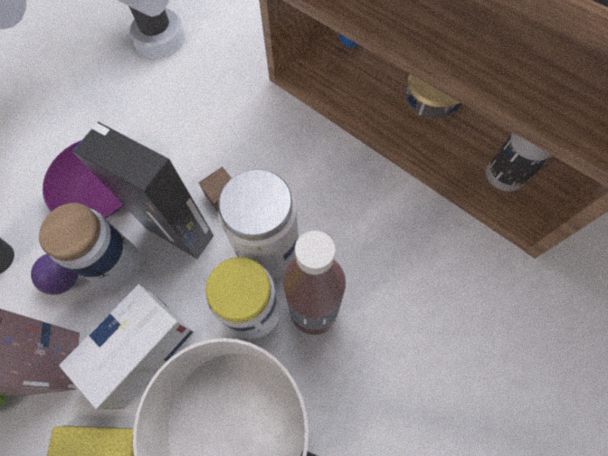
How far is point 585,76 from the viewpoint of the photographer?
1.432 ft

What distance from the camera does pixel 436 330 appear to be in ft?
1.714

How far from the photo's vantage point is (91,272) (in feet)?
1.555

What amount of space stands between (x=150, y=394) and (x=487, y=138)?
0.540 meters

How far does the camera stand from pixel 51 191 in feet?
1.864

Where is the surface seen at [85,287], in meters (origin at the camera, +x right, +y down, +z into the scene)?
(-0.300, 0.081, 0.547)

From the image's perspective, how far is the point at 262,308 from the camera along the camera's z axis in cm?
42.2

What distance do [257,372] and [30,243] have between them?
1.245 feet

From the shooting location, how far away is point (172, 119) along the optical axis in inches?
25.64

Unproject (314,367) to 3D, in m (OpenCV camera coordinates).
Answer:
(0.011, 0.168, 0.506)

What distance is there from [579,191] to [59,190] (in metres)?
0.688

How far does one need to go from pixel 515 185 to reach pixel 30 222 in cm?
67.6

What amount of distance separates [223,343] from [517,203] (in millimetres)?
412

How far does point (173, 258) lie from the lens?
562mm

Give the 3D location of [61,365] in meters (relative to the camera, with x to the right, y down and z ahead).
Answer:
(-0.268, 0.151, 0.437)

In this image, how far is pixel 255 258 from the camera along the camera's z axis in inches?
18.28

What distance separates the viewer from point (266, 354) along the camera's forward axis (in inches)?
16.57

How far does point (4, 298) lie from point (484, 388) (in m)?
0.624
